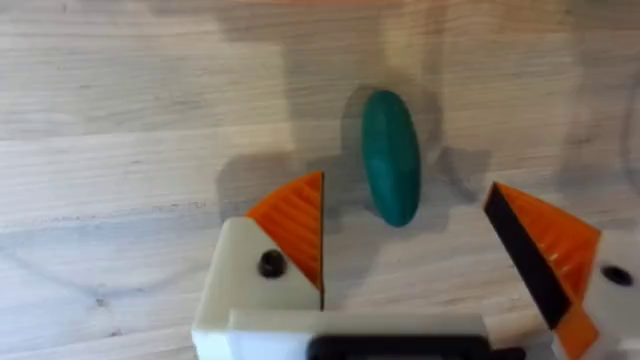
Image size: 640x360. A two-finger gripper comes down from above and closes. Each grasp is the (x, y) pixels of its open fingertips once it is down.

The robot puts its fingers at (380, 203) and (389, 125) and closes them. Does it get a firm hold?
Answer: No

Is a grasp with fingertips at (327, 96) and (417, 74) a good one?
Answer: No

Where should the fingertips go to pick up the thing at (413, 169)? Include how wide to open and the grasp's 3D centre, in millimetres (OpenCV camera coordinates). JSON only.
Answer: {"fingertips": [[344, 171], [425, 147]], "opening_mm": 55, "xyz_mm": [43, -15, 230]}

